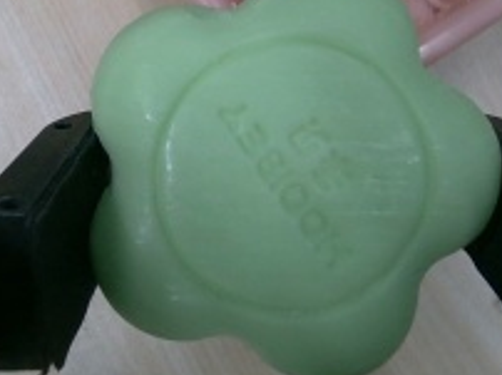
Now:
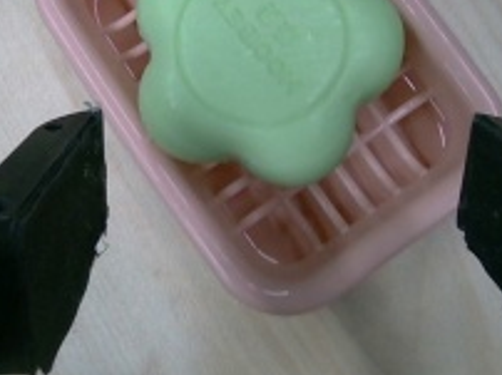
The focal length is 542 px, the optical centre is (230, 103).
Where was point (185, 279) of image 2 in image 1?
hidden
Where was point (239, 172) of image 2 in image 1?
hidden
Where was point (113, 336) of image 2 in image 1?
hidden
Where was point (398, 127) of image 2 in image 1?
out of view
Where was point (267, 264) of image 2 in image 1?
hidden
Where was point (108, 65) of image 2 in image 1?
out of view
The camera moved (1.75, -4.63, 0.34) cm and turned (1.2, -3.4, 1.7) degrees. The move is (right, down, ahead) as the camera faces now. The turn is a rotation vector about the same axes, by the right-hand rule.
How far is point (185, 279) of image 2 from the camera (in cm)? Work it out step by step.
In image 1: hidden, so can't triangulate
Estimated depth ≈ 17.0 cm
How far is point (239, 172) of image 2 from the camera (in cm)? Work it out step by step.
In image 1: hidden, so can't triangulate
Estimated depth ≈ 15.5 cm
